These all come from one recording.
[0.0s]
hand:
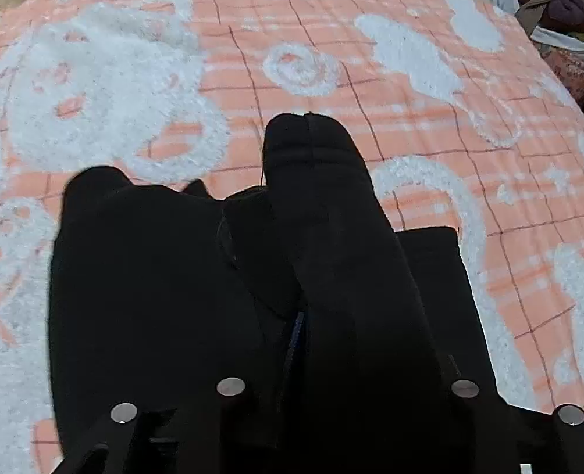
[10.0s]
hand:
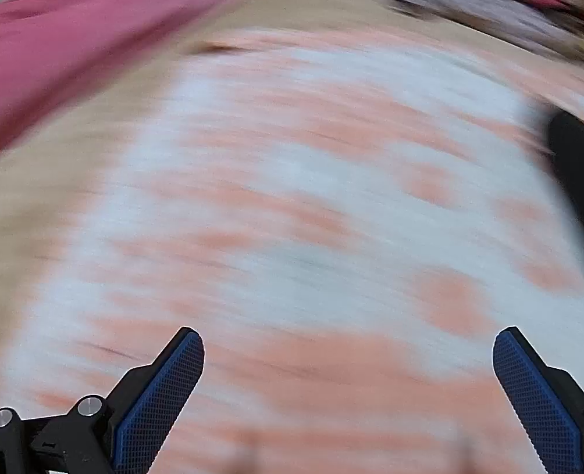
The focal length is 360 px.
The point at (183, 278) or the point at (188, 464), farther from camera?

The point at (183, 278).

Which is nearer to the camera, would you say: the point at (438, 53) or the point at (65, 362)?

The point at (65, 362).

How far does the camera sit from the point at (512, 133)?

Approximately 352 mm.

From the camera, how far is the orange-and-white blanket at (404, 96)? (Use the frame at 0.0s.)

Approximately 279 mm.

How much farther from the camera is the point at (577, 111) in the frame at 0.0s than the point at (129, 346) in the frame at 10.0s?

160 mm.

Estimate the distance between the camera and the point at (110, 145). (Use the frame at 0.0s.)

Approximately 220 mm.

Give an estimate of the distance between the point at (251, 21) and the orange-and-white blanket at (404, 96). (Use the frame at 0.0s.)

Approximately 164 mm.

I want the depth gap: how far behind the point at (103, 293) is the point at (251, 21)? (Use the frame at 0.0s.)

Approximately 141 mm.

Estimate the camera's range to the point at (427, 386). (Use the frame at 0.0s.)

Approximately 86 mm.

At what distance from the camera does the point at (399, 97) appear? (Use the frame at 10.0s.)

Approximately 392 mm.

